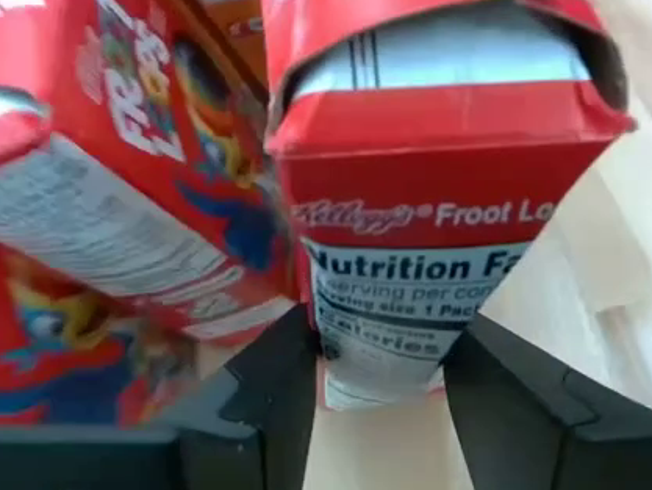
[INFO] foreground pick, point x=632, y=182 vs point x=19, y=362: Point x=19, y=362
[INFO] farthest of point x=474, y=409 and point x=244, y=190: Point x=244, y=190
[INFO] depth reading for point x=47, y=406: 0.132 meters
